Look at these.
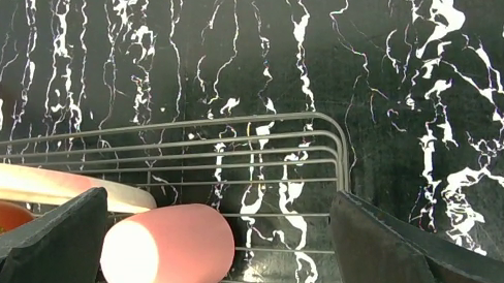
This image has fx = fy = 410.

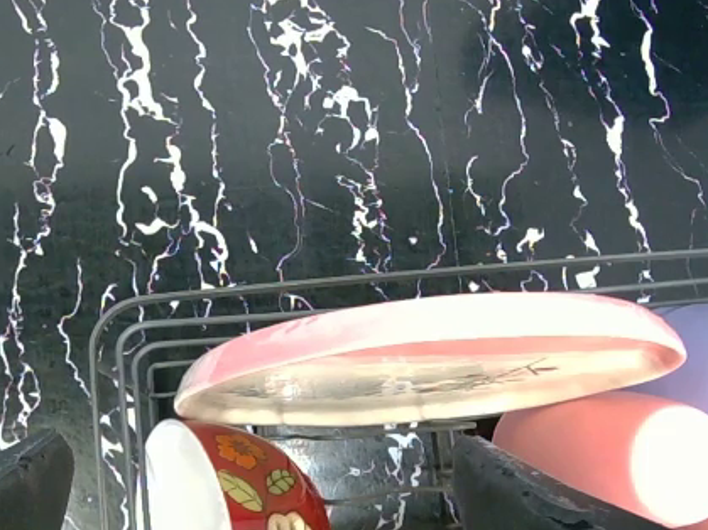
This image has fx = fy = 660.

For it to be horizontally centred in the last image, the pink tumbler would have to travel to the left.
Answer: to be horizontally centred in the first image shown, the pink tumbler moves right.
